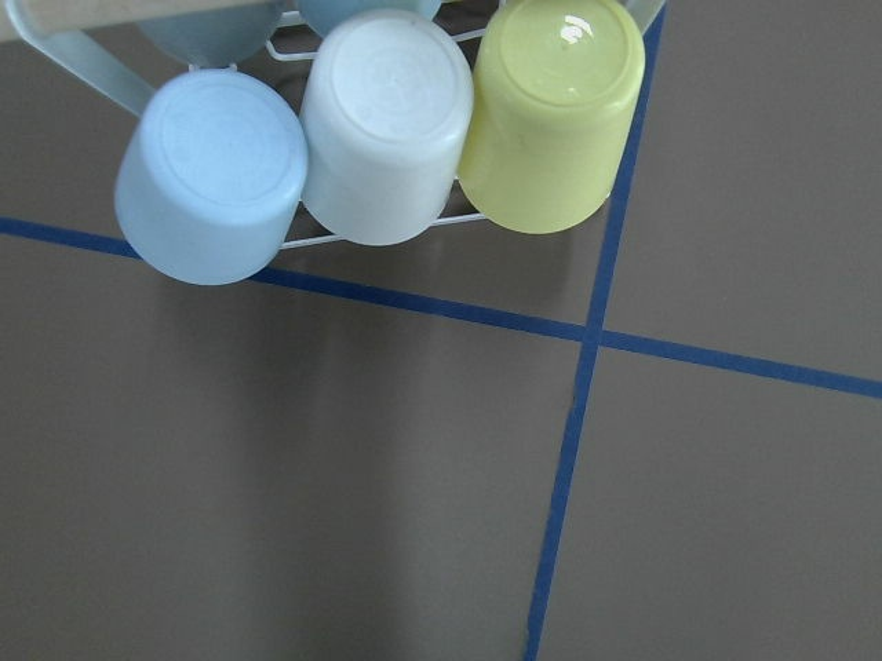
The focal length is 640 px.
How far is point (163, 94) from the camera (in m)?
0.22
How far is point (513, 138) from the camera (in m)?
0.23
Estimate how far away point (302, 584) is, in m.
0.39
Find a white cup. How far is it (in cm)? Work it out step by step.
Pixel: (387, 124)
Endpoints: (302, 107), (462, 147)
Span in the image = sqrt((462 - 302)^2 + (147 - 107)^2) = 165 px
True span ≈ 5.9 cm
Distance = focal length * true span / span in the image = 640 * 5.9 / 165 = 22.9 cm
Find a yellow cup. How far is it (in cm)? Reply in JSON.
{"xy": [551, 112], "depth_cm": 21.9}
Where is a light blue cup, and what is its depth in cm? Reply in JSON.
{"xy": [214, 171], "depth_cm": 22.0}
